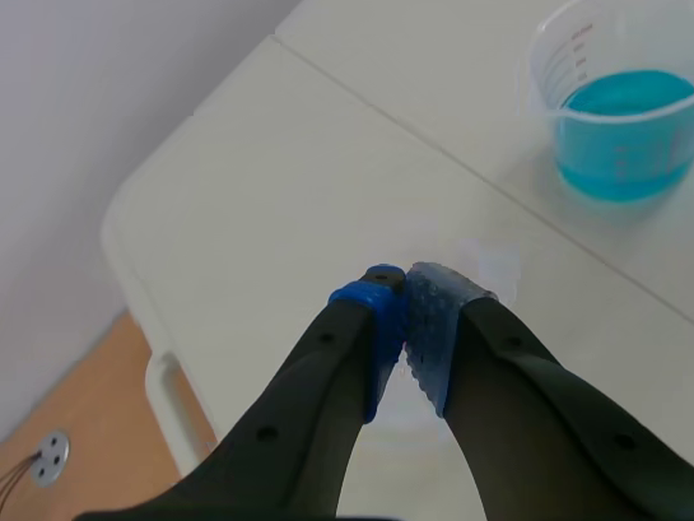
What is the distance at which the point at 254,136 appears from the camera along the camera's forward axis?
46.5cm

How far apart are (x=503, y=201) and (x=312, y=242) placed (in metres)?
0.14

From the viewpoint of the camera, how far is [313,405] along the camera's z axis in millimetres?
75

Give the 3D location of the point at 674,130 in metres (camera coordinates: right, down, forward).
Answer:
(0.154, -0.061, 0.230)

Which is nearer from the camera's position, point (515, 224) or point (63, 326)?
point (515, 224)

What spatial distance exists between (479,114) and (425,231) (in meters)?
0.10

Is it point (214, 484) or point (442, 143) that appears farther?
point (442, 143)

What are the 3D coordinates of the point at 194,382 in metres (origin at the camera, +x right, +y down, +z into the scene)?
(-0.113, 0.091, 0.372)

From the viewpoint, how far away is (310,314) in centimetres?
35.2

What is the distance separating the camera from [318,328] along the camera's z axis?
0.10 m

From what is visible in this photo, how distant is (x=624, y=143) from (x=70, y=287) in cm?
71.7

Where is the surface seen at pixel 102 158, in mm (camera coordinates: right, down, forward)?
(-309, -129, 641)

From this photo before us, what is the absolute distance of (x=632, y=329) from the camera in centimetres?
25.3

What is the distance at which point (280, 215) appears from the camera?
406mm

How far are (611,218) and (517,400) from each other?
24.1cm

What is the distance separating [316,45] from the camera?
0.48 meters

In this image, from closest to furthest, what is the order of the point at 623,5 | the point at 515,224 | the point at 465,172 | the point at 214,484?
the point at 214,484 → the point at 623,5 → the point at 515,224 → the point at 465,172

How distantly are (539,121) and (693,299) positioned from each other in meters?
0.15

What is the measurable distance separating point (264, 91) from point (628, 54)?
0.32 m

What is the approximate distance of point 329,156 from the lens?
1.344ft

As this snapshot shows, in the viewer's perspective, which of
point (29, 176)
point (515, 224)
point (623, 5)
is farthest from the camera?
point (29, 176)

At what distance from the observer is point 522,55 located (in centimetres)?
36.1

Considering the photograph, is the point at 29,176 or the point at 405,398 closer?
the point at 405,398
